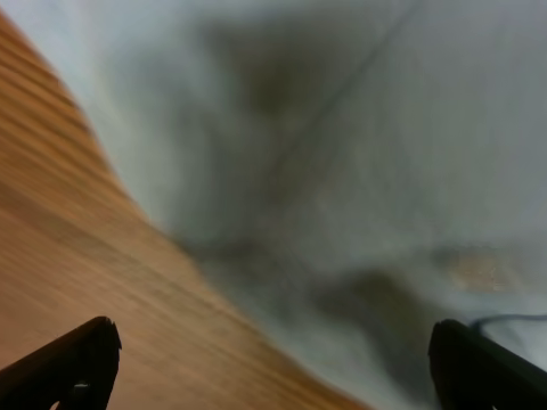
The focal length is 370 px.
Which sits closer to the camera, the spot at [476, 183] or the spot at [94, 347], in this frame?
spot at [94, 347]
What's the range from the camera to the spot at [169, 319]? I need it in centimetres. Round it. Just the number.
15
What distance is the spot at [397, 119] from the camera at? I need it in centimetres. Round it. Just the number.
12
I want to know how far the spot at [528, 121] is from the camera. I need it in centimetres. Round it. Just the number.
12
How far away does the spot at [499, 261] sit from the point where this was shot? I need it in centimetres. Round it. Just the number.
13
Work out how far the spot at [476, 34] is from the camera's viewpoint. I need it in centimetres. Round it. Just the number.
11
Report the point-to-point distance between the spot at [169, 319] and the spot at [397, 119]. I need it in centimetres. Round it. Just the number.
11
